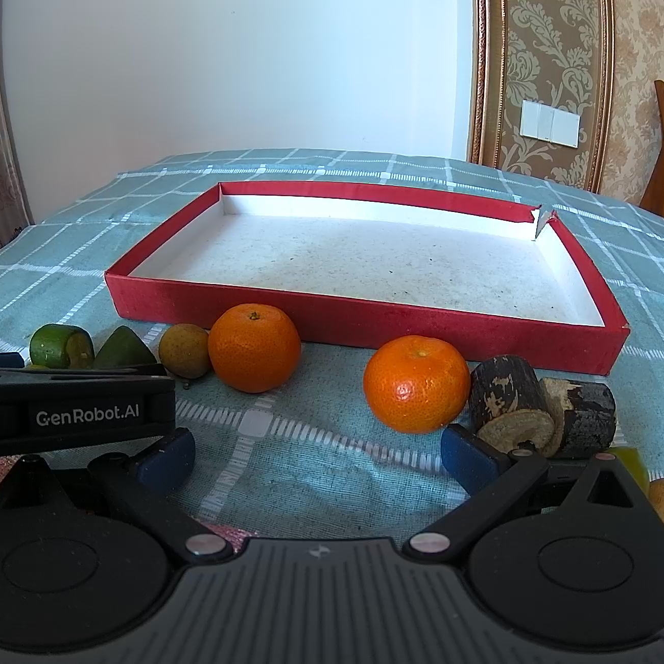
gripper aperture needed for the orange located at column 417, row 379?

4.4 centimetres

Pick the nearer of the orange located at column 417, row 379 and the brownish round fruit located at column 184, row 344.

the orange

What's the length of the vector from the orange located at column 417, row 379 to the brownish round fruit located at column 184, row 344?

10.9 centimetres

